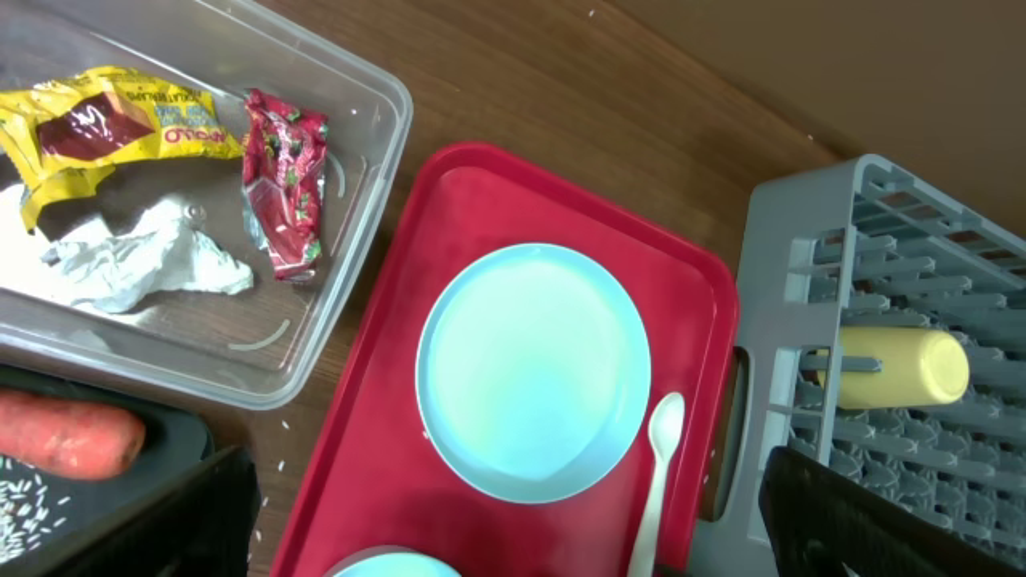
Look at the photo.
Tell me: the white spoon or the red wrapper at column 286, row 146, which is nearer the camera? the red wrapper
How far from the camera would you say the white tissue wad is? 29.3 centimetres
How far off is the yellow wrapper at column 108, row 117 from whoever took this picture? 26.9 centimetres
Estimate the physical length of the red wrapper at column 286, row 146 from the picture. 10.9 centimetres
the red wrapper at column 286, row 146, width 4.5 centimetres
